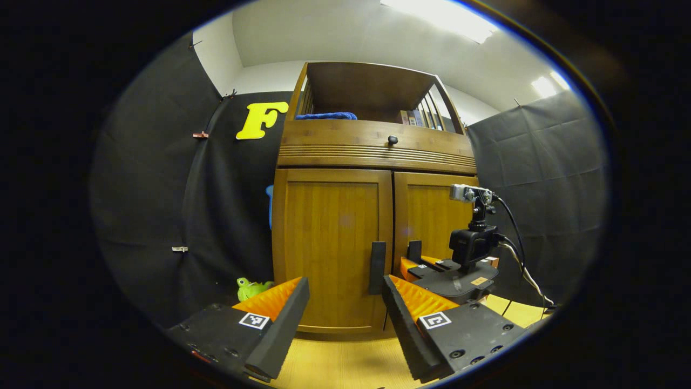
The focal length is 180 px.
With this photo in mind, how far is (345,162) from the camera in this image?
15.66 inches

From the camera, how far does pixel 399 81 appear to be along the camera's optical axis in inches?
23.66

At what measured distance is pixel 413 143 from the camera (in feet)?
1.348

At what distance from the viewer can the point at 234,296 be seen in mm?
672

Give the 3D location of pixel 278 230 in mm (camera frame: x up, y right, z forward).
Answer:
(-86, -147, 366)

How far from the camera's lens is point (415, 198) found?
0.393 meters

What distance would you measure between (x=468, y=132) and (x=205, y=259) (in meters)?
2.137

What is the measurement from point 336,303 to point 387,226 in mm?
257

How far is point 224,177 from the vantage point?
0.766 meters

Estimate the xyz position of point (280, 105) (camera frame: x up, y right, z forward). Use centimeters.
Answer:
(66.5, -39.6, 90.8)

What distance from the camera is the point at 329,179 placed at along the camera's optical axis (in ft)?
1.279

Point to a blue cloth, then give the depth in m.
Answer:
(326, 115), 0.467 m

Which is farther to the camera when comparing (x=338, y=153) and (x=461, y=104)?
(x=461, y=104)

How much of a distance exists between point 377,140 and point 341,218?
0.779 ft

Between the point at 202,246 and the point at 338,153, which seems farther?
the point at 202,246

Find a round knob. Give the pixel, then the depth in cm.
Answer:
(392, 140), 39.3 cm

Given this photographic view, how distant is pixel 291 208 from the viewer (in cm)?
38.1

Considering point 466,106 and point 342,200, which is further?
point 466,106

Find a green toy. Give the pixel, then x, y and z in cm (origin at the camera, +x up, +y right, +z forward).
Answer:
(251, 288), at (-33.3, -29.5, 42.6)

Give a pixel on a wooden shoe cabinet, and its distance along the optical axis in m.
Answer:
[372, 156], 0.402 m

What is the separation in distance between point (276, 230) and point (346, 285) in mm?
220

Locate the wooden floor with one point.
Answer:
(345,362)
